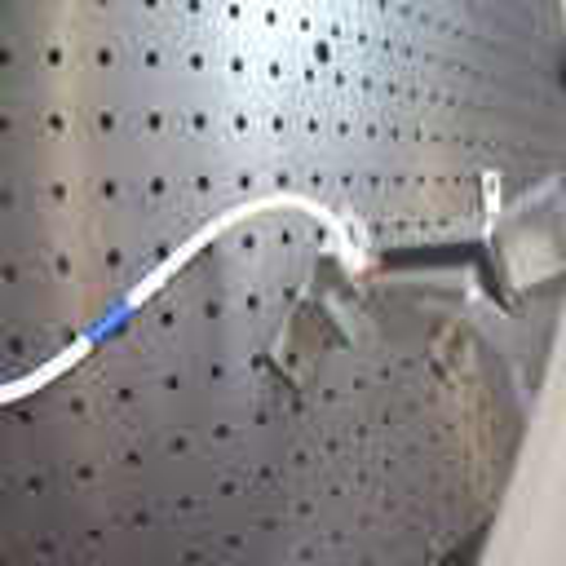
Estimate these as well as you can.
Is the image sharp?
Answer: No, it's rather blurry.
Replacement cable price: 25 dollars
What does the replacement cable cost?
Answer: The replacement cable costs 25 dollars.
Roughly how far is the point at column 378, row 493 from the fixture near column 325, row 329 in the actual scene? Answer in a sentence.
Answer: Between the point at column 378, row 493 and the fixture near column 325, row 329, the distance is 4.3 inches.
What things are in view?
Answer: A white cable, grey metal parts, a perforated metal surface
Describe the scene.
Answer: A white cable with a blue band curves across a metal surface covered in a grid of holes. Its end reaches some grey, angular metal parts. A pale, out-of-focus edge fills the lower right corner.
